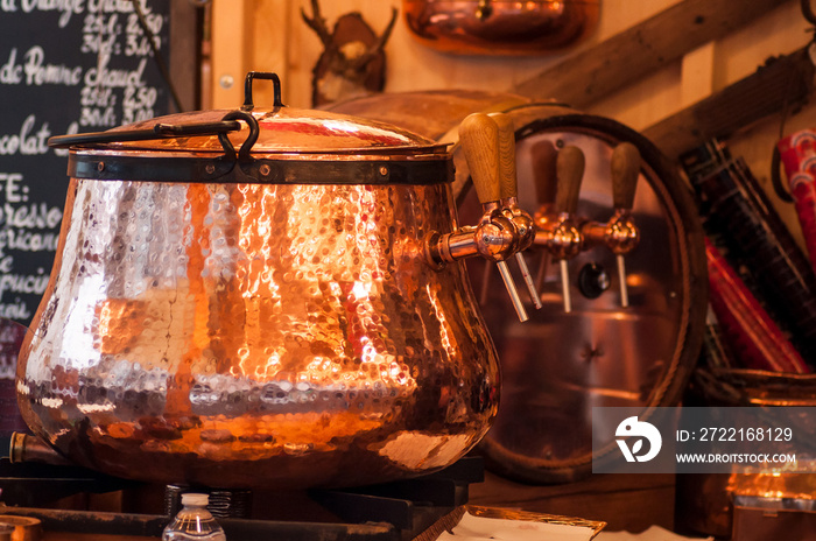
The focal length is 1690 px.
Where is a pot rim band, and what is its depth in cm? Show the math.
Pixel: (260, 171)
Edges: (68, 168), (452, 171)
Size in pixels = sqrt((452 - 68)^2 + (171 - 168)^2) = 384 px
Real size ≈ 44.1 cm
Depth = focal length * real size / size in pixels = 1690 * 44.1 / 384 = 194.1 cm
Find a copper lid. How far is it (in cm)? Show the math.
Pixel: (258, 149)
Edges: (48, 142), (447, 149)
Size in pixels = sqrt((447 - 48)^2 + (149 - 142)^2) = 399 px
Real size ≈ 46.0 cm
Depth = focal length * real size / size in pixels = 1690 * 46.0 / 399 = 194.8 cm
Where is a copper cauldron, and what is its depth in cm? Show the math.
Pixel: (259, 304)
Edges: (42, 301), (479, 315)
Size in pixels = sqrt((479 - 42)^2 + (315 - 301)^2) = 437 px
Real size ≈ 49.9 cm
Depth = focal length * real size / size in pixels = 1690 * 49.9 / 437 = 193.0 cm
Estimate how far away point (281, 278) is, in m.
1.92
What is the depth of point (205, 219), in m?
1.92
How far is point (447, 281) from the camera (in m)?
2.05
